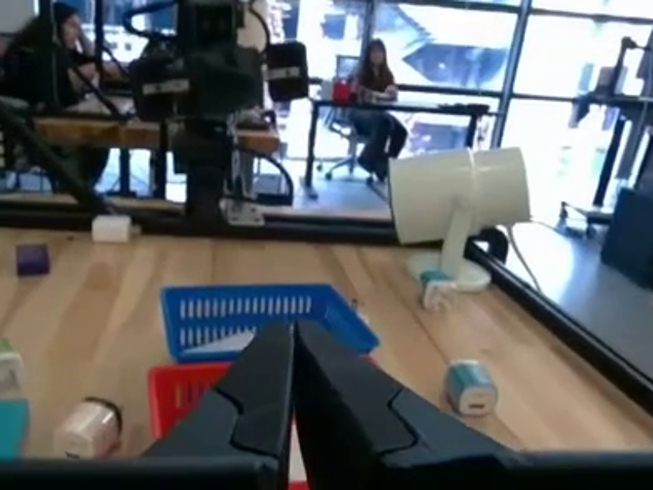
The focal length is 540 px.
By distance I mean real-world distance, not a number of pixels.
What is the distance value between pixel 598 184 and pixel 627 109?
515 mm

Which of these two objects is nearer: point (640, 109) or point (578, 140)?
point (640, 109)

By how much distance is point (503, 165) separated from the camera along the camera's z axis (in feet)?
2.130

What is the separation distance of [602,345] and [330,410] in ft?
1.785

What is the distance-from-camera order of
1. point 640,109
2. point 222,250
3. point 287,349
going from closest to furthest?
point 287,349 < point 222,250 < point 640,109

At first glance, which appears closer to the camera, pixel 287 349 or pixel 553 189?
pixel 287 349

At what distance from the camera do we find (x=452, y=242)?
2.188 ft

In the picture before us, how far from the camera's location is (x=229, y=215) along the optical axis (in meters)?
0.768

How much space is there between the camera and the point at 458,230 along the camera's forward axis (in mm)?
664

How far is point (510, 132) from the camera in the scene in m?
4.563

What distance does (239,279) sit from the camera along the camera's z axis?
62.4 centimetres

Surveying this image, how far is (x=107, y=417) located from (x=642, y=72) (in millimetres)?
4198

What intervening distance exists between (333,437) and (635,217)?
378.7 centimetres

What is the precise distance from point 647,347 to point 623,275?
3.176 feet

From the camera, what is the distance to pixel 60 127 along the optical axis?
1596 mm

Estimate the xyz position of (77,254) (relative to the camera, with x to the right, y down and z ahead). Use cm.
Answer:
(-30.7, 1.1, 63.2)

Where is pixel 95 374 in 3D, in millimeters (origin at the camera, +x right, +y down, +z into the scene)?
(-184, 103, 409)

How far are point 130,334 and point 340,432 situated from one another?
44.6 centimetres

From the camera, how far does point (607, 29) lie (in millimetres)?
4419

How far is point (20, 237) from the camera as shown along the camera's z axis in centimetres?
66.2

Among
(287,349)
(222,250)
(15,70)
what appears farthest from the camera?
(15,70)

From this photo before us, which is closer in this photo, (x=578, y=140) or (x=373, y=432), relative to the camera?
(x=373, y=432)

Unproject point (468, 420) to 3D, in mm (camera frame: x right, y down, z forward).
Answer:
(106, 134, 427)
